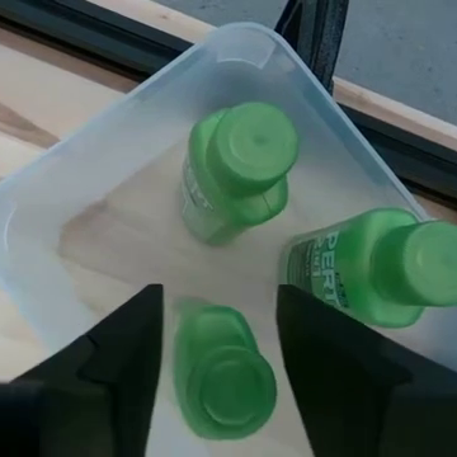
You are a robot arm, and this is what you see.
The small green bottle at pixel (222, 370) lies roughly 19mm from the fingertips.
